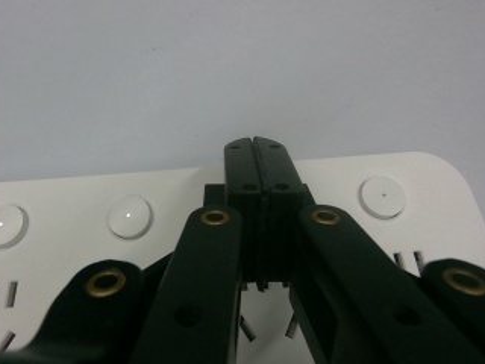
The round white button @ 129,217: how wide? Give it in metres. Approximately 0.015 metres.
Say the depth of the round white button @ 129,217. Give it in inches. Close to 4.3 inches.
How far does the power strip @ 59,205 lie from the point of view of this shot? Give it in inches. Looks like 4.4 inches.
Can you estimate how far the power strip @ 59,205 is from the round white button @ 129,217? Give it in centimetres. About 2.6 centimetres, straight-line.
